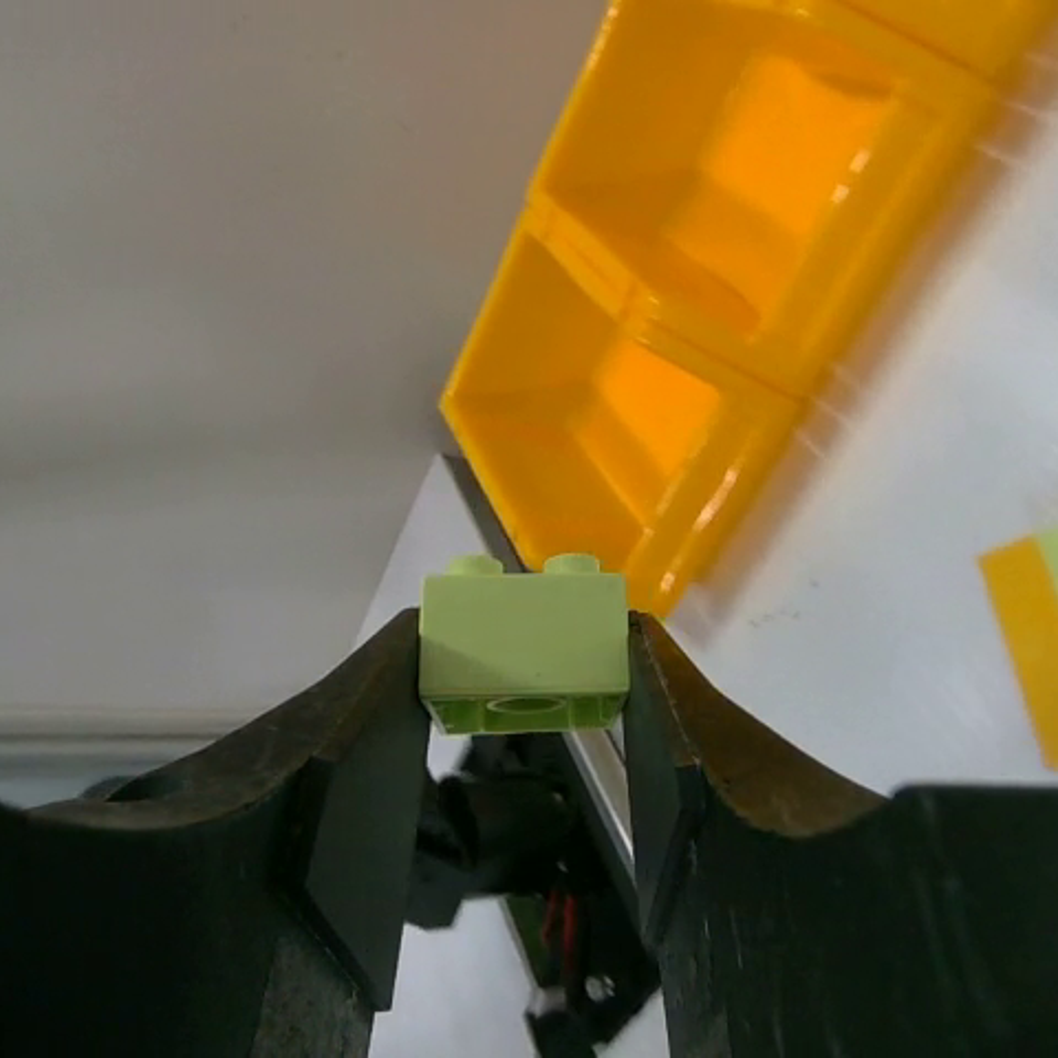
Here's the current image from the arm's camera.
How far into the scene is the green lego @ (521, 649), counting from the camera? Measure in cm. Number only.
12.9
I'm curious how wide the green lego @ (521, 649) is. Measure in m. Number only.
0.031
